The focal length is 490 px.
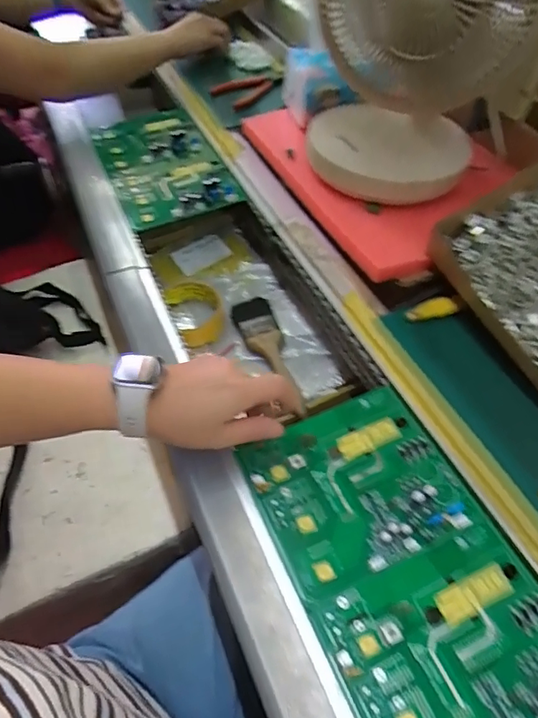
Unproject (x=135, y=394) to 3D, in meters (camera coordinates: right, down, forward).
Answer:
(-0.097, 0.025, 0.353)

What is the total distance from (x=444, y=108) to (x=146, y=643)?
62.9 centimetres

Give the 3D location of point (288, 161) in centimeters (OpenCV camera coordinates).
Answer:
(2.5, -25.4, 62.7)

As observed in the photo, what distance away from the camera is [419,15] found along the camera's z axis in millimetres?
441

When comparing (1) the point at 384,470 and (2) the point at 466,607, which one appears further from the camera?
(1) the point at 384,470

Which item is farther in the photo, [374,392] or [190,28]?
[190,28]

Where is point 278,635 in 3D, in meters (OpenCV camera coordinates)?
(0.006, 0.187, 0.330)

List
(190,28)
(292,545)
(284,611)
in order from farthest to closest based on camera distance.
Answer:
(190,28), (292,545), (284,611)

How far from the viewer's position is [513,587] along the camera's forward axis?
1.158 feet

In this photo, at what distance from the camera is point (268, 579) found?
34.9 centimetres

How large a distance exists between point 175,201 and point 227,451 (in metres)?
0.36

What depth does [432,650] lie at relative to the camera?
0.33 meters

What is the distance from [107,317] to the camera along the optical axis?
952 millimetres

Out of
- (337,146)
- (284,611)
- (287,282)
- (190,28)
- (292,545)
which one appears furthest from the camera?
(190,28)

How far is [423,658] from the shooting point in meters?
0.33

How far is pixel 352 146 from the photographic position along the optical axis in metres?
0.56

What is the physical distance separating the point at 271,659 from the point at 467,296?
35.5cm

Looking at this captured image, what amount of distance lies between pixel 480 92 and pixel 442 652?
52.5 centimetres

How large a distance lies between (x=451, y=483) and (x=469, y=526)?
36 millimetres

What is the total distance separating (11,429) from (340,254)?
0.37 m

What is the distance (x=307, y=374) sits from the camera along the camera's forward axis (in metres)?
0.57

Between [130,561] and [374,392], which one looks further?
[130,561]

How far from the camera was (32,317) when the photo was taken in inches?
28.91
